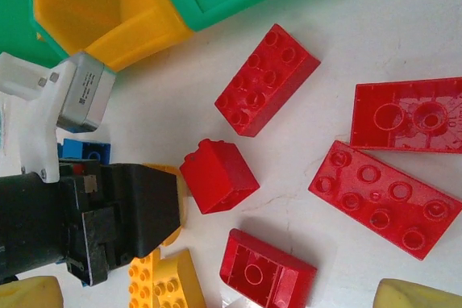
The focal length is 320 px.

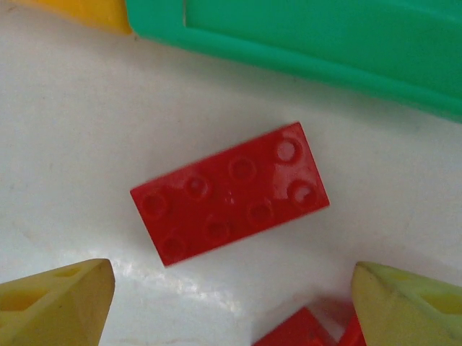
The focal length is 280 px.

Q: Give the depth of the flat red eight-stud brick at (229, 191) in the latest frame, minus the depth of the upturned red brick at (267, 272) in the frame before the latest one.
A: -9.6 centimetres
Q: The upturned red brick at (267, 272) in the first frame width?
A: ~3.6 centimetres
